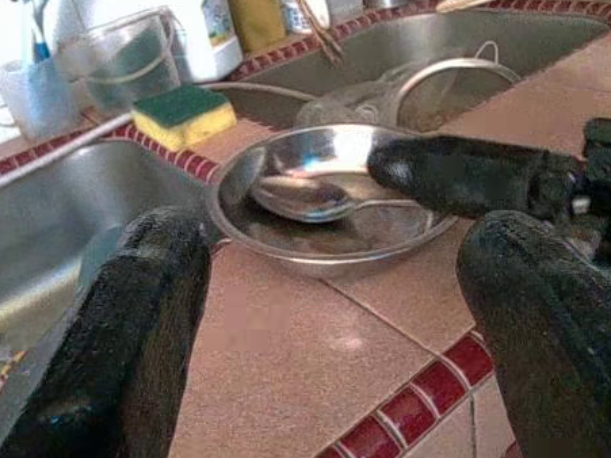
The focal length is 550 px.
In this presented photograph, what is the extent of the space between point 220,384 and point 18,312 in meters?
0.417

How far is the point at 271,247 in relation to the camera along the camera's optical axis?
280 mm

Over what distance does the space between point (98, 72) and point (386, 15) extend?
1.414 ft

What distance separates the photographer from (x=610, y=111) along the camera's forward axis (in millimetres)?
381

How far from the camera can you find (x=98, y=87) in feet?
1.782

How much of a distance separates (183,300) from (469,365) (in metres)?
0.178

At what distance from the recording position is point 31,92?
1.786 ft

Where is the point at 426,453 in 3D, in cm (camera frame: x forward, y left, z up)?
(22.2, -4.7, -8.8)

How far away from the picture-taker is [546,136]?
36.9 centimetres

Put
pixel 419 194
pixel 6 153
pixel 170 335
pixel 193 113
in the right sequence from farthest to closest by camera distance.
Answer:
pixel 6 153
pixel 193 113
pixel 419 194
pixel 170 335

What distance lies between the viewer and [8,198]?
53.7 centimetres

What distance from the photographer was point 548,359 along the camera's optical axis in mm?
74

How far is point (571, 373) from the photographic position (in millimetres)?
69

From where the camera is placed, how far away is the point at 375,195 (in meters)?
0.327

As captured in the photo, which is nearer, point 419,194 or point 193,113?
point 419,194

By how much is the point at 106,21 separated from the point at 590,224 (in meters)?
0.591

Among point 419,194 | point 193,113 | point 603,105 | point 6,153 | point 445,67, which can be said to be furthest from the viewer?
point 445,67

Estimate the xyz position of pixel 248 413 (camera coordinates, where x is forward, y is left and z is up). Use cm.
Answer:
(22.9, 2.4, -7.6)

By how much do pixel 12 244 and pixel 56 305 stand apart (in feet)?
0.253

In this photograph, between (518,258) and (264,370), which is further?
(264,370)

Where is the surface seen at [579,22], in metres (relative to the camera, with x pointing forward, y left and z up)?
(0.625, -0.317, 0.241)

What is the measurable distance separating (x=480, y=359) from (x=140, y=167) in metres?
0.419

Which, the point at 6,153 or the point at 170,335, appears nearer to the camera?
the point at 170,335
